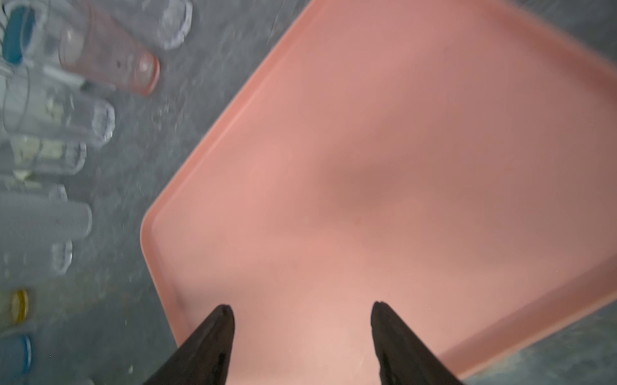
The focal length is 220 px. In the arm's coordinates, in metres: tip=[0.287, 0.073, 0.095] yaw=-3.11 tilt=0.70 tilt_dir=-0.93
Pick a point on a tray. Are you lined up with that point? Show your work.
Tray: pixel (434, 99)
Going straight down, the gripper lands at: (347, 267)
Offset right in the image ≈ 0.067 m
Offset up in the image ≈ 0.117 m
Image right, in the arm's axes = (cos(yaw), sin(yaw)) = (cos(-3.11), sin(-3.11)) = (-1.000, -0.032)
Image up, in the arm's axes = (-sin(yaw), cos(yaw)) = (0.032, -1.000)
Move = offset right × image right + offset up × image up = 0.067 × (-1.000, -0.032) + 0.117 × (0.032, -1.000) = (-0.063, -0.119) m
Goal = tip + move = (0.287, 0.073) + (-0.063, -0.119) = (0.224, -0.046) m
Length of the move = √((-0.063)² + (-0.119)²) = 0.135 m
Lined up (within 0.02 m)? 0.135 ≥ 0.02, so no
